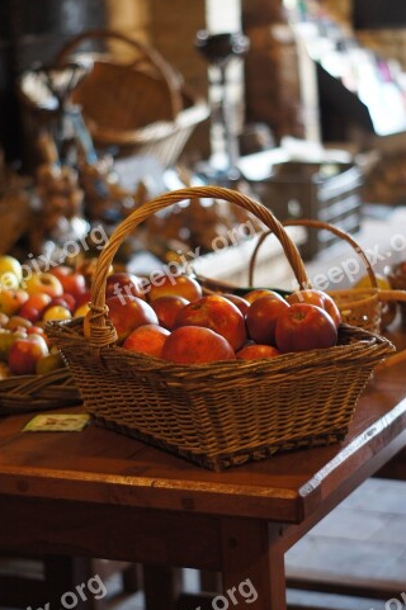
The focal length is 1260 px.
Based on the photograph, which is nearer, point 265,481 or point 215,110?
point 265,481

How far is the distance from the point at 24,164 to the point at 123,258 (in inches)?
53.3

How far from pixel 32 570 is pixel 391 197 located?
5.41m

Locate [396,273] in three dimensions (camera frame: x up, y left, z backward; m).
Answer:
(0.07, -0.42, -2.76)

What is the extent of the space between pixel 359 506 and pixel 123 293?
2.41m

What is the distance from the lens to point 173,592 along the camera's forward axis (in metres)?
2.98

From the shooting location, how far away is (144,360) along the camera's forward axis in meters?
1.86

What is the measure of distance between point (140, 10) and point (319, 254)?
2.21 metres

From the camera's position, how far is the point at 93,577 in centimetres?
333

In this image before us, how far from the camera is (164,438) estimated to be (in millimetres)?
1929

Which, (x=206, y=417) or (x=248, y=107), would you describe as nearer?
(x=206, y=417)

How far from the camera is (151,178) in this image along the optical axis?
512 centimetres

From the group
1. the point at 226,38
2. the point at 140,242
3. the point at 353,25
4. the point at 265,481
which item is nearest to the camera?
the point at 265,481

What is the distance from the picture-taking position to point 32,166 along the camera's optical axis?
17.1ft

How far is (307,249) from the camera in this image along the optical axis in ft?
16.2

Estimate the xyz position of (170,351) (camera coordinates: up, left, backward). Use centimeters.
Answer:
(-7, 5, -192)

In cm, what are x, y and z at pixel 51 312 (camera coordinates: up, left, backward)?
(-1, 30, -249)

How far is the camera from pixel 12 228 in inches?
173

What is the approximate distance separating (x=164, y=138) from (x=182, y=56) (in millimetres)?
1381

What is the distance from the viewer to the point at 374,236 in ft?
18.3

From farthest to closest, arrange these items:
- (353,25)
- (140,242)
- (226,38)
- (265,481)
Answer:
(353,25), (226,38), (140,242), (265,481)

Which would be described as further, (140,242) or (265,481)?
(140,242)

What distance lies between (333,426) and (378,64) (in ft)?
21.8
